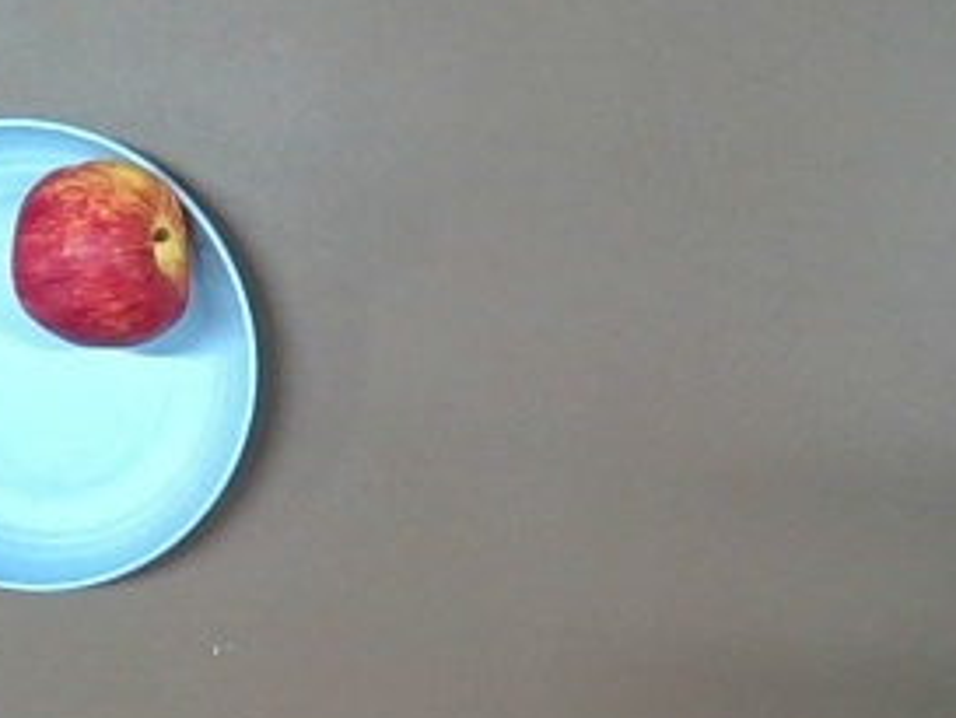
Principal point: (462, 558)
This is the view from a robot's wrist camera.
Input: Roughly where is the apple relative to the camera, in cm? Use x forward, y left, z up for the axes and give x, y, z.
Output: (51.6, 13.9, 11.3)
